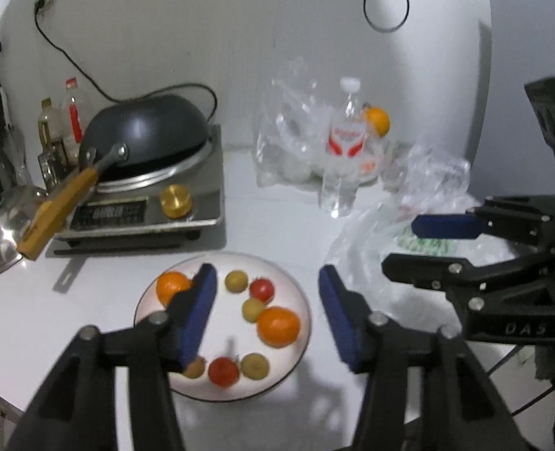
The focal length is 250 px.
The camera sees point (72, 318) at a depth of 0.218 metres.
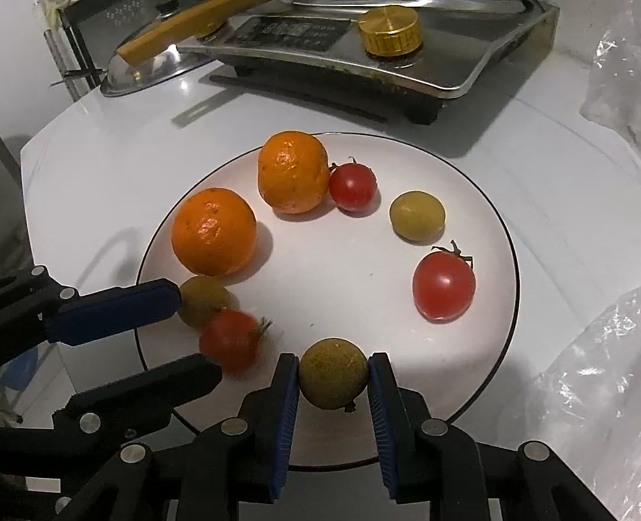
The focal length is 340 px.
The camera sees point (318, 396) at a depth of 0.105 metres.
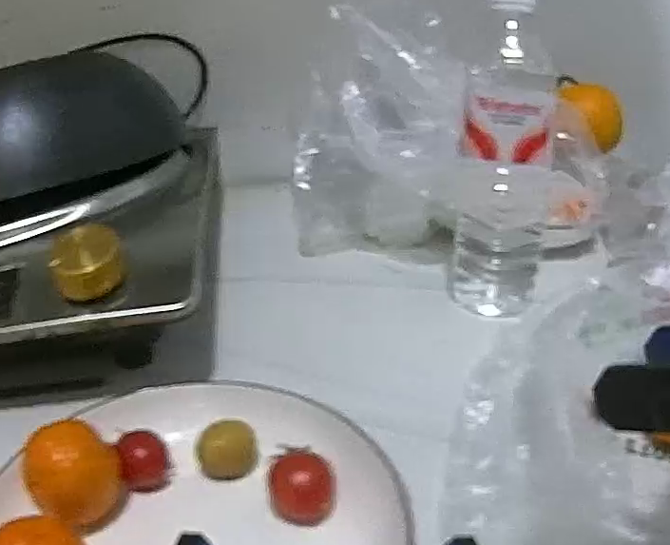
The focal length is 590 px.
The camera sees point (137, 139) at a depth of 0.442 metres.
